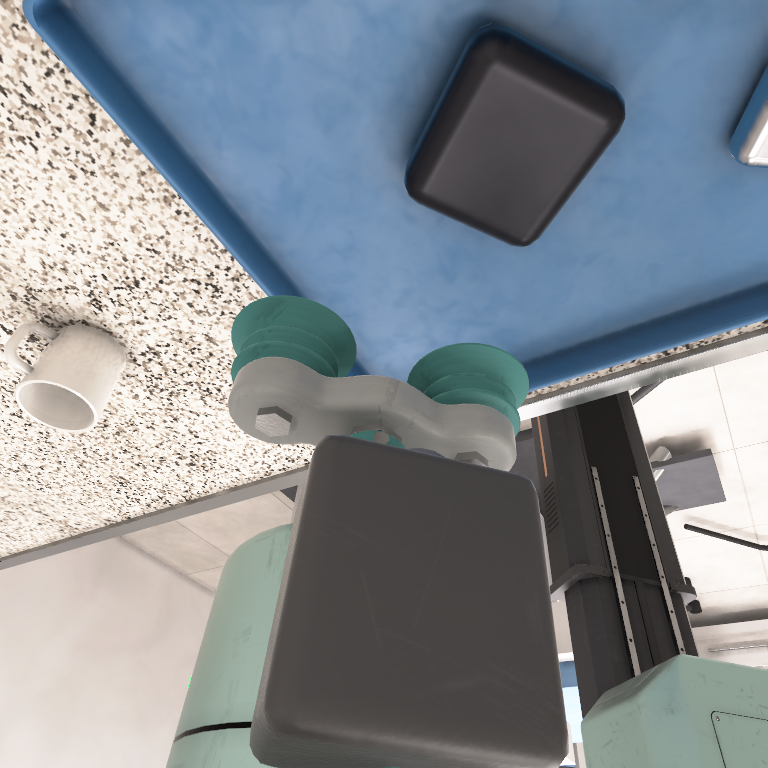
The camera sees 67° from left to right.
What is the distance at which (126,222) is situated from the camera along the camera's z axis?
22.54 inches

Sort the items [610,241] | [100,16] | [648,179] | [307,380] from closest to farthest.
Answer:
[307,380] < [100,16] < [648,179] < [610,241]

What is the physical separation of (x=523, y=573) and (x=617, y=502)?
1113 millimetres

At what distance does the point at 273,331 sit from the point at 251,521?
2784 mm

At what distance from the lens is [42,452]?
0.88 metres

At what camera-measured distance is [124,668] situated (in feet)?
9.14

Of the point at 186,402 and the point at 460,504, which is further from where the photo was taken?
the point at 186,402

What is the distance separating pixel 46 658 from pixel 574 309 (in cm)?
281.6

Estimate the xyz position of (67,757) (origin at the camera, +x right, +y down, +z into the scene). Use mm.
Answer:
(-1341, 1582, 2447)

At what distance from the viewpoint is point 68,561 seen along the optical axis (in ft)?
8.88

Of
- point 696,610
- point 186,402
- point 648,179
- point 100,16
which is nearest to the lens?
point 100,16

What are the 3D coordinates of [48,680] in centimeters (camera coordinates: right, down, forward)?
(-143.7, 127.0, 247.4)

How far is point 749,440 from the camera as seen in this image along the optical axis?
207.8cm

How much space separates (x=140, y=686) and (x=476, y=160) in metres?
3.17

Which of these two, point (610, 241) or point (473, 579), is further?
point (610, 241)

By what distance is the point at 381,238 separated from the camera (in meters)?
0.55

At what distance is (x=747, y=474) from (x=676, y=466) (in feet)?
1.35

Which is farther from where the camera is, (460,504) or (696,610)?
(696,610)

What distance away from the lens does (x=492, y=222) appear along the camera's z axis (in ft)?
1.56

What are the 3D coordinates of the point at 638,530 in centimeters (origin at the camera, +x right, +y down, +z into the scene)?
(46.2, 26.6, 105.0)

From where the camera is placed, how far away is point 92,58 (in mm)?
439

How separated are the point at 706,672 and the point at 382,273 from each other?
0.60m

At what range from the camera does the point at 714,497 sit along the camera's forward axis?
2.16m
